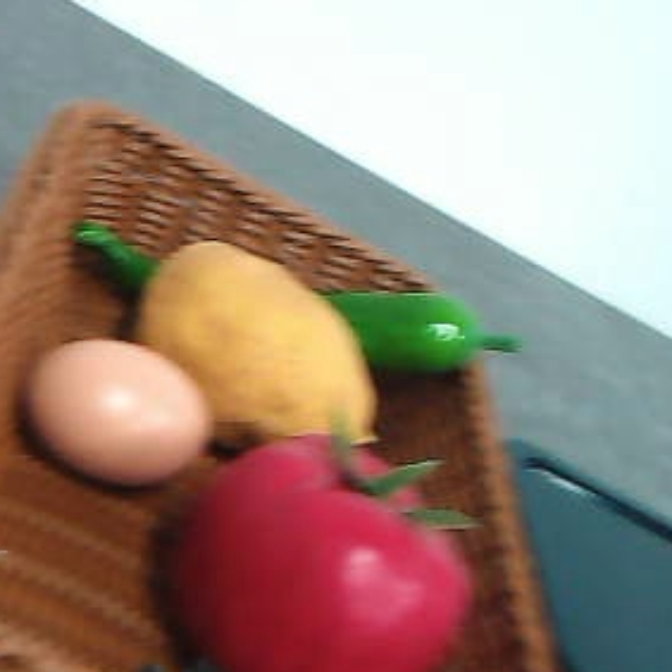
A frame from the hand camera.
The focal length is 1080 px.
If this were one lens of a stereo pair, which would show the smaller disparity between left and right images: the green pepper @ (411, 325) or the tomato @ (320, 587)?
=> The green pepper.
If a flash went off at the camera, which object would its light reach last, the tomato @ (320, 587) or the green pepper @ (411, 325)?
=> The green pepper.
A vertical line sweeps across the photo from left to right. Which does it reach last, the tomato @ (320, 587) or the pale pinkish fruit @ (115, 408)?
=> The tomato.
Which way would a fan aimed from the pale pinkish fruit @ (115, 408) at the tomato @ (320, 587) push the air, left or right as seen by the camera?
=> Right.
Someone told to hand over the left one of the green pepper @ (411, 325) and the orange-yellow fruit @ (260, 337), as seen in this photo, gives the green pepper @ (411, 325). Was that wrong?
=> Yes.
